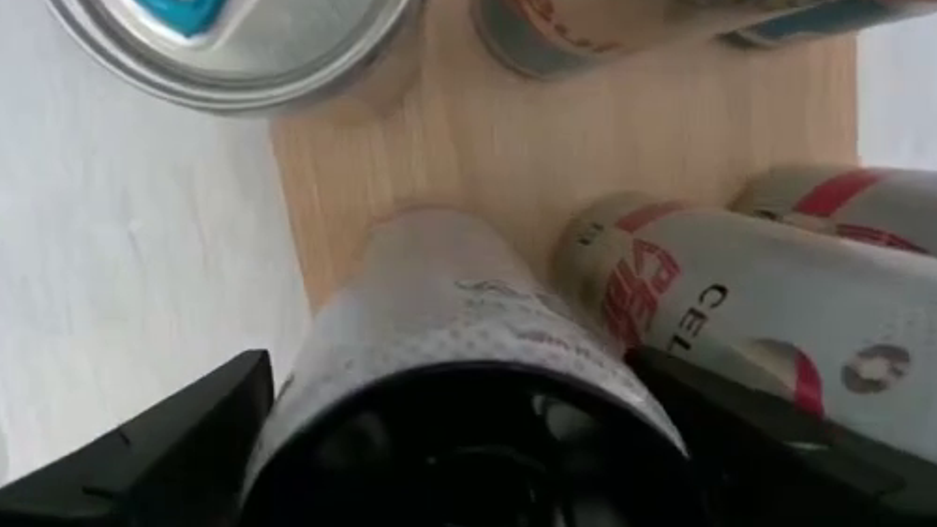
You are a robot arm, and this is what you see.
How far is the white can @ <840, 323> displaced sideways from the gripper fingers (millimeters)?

Roughly 57 millimeters right for the white can @ <840, 323>.

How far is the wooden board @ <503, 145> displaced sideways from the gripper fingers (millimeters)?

Roughly 28 millimeters right for the wooden board @ <503, 145>.

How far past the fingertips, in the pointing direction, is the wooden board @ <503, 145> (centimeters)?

11.0 centimeters more.

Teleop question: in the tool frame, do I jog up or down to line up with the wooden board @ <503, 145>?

For pointing at the wooden board @ <503, 145>, the required vertical shift in gripper coordinates is up.

